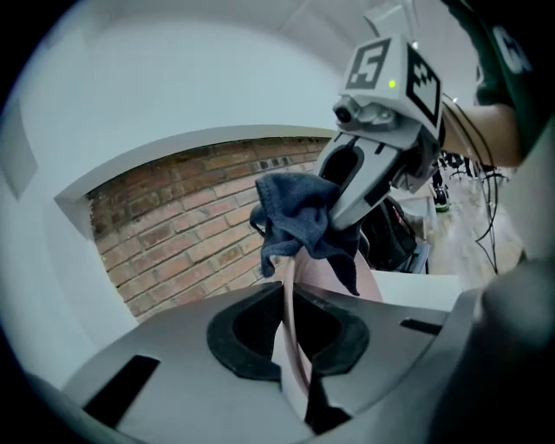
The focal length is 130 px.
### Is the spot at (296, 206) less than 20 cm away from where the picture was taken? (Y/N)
Y

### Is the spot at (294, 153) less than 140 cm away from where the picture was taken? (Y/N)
Y

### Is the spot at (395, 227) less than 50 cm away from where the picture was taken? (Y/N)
N

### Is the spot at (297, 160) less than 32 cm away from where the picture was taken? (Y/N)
N

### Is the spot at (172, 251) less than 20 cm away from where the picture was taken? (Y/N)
N

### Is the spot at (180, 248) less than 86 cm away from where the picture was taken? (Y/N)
Y

